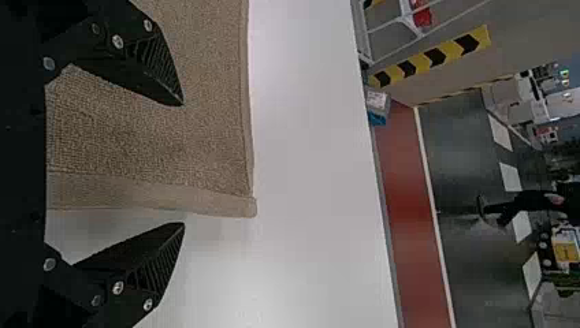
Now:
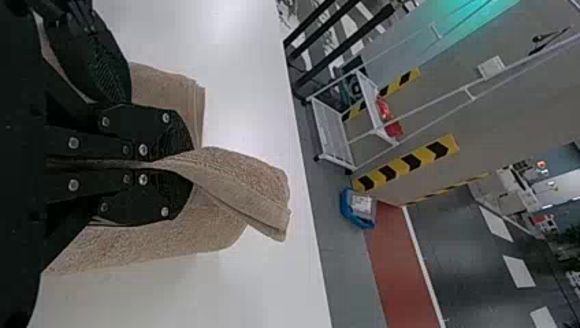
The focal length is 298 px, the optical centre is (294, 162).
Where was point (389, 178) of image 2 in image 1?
[407, 74]
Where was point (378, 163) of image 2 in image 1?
[398, 57]
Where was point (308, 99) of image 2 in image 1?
out of view
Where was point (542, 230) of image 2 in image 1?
[542, 141]
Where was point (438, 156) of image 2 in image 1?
[466, 51]
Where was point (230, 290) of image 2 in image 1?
[293, 130]
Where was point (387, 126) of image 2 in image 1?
[416, 13]
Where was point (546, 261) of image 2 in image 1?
[537, 171]
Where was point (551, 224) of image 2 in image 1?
[553, 137]
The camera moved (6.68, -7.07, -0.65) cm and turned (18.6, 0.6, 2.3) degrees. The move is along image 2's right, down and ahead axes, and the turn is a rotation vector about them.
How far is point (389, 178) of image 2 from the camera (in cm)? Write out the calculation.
In image 1: (407, 74)
Lens distortion: small
Corrected for the turn = (407, 74) rotated by (-18.6, -0.6, -2.3) degrees = (397, 169)
Shift in y = 169 - 178 = -9 px, too small to triangulate
Depth ~ 218.3 cm
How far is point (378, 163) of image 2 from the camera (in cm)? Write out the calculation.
In image 1: (398, 57)
Lens distortion: small
Corrected for the turn = (398, 57) rotated by (-18.6, -0.6, -2.3) degrees = (386, 154)
Shift in y = 154 - 163 = -9 px, too small to triangulate
Depth ~ 222.0 cm
